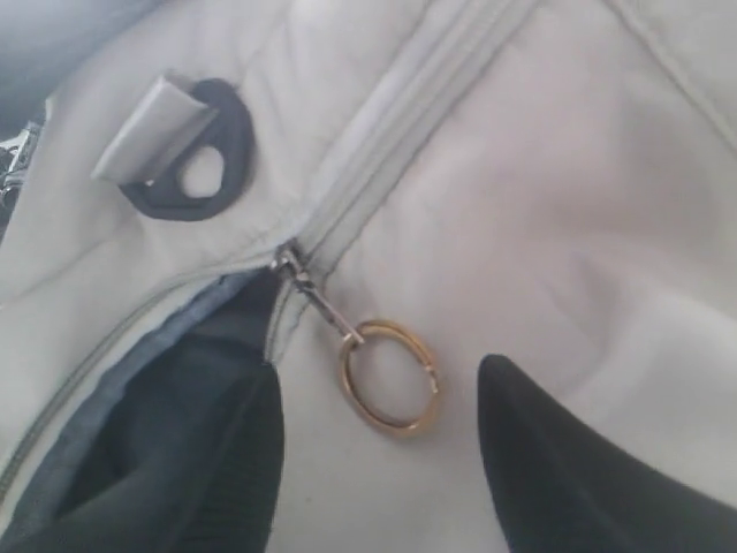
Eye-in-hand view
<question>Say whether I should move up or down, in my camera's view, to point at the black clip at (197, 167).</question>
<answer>up</answer>
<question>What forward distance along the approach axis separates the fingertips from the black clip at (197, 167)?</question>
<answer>6.0 centimeters</answer>
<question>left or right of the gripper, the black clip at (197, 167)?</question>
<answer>left</answer>
